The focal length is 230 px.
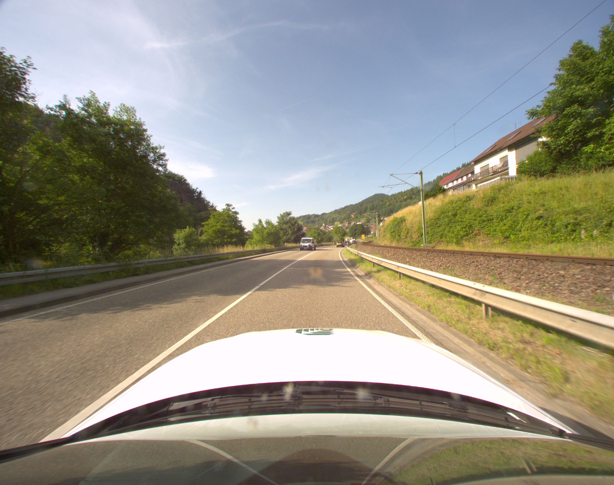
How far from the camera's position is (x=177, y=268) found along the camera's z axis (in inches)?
507

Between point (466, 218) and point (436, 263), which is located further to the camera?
point (466, 218)

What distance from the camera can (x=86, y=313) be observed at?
4827mm

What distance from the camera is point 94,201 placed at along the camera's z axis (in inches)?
384

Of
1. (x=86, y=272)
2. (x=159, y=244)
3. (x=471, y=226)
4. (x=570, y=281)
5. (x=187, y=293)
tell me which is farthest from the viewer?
(x=471, y=226)

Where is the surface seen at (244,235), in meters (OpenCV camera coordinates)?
(-17.06, -1.49, 58.52)

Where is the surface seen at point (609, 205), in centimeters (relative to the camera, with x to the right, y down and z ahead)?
(1476, -173, 1139)

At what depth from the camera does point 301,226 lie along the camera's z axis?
55600mm

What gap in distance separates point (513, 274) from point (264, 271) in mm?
9811

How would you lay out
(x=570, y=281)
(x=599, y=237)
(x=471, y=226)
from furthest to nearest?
(x=471, y=226) → (x=599, y=237) → (x=570, y=281)

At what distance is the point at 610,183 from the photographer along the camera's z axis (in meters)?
12.8

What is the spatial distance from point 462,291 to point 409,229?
28525mm

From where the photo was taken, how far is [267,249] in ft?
104

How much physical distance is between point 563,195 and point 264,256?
23.5 m

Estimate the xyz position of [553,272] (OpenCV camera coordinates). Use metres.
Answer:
(5.86, 0.75, 5.56)

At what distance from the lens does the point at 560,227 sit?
13.7 m

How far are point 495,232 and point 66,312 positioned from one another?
2410cm

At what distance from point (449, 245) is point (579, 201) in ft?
23.2

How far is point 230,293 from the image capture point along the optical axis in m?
6.89

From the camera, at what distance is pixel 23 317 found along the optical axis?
14.8ft

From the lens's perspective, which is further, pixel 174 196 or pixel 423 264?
pixel 174 196

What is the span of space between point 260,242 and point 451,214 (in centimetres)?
2525

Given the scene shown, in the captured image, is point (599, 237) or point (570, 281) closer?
point (570, 281)
